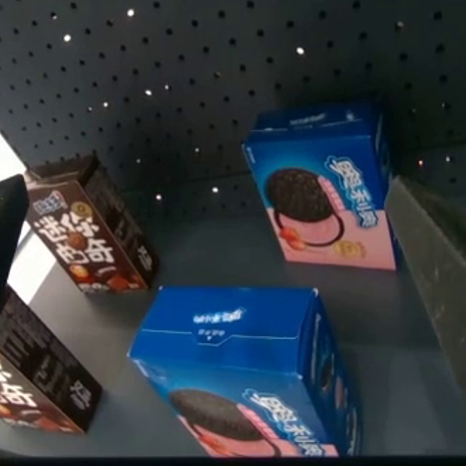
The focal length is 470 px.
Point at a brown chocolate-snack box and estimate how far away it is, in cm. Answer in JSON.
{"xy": [81, 220], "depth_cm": 44.7}
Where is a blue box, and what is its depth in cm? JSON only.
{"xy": [235, 355], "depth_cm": 22.4}
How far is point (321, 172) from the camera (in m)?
0.341
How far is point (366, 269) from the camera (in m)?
0.398
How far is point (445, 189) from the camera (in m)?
0.419
